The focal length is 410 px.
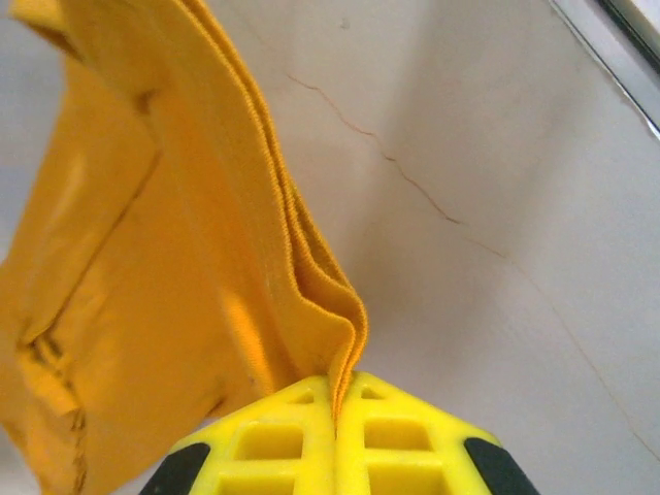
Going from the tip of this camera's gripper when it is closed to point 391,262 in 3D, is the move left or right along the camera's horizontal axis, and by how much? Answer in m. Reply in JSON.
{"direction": "right", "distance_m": 0.024}

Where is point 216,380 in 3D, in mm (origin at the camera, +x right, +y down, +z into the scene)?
(-69, 80, 242)

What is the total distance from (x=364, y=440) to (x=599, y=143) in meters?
0.12

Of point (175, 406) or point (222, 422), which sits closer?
point (222, 422)

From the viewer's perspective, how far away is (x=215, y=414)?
24.8cm

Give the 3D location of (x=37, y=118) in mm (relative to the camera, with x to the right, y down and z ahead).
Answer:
(-207, -91, 283)

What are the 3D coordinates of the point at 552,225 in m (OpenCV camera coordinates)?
(0.075, -0.007, 0.136)

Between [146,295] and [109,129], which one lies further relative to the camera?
[146,295]

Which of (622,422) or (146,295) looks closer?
(622,422)

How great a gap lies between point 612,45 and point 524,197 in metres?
0.05

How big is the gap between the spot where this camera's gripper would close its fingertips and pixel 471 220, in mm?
88

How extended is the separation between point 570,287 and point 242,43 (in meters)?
0.17

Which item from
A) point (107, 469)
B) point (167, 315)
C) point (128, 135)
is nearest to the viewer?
point (128, 135)

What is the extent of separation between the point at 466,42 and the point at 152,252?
8.19 inches

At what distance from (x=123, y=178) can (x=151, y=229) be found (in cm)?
3.4

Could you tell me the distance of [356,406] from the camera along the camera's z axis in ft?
0.24

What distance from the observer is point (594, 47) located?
119 mm

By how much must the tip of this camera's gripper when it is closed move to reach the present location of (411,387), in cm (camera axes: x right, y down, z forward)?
(3.5, 2.8, 8.8)

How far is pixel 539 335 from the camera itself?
0.15 metres

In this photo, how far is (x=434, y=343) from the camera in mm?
170

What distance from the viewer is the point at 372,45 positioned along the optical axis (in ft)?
0.50

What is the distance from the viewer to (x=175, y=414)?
0.28 metres

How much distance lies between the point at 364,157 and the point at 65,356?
0.32m

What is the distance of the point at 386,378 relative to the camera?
18.7cm

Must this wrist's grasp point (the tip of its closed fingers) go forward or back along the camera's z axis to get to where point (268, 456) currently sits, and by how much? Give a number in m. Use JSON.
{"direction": "back", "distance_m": 0.021}

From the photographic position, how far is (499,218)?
0.473 ft

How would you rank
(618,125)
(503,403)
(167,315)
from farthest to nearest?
(167,315) → (503,403) → (618,125)
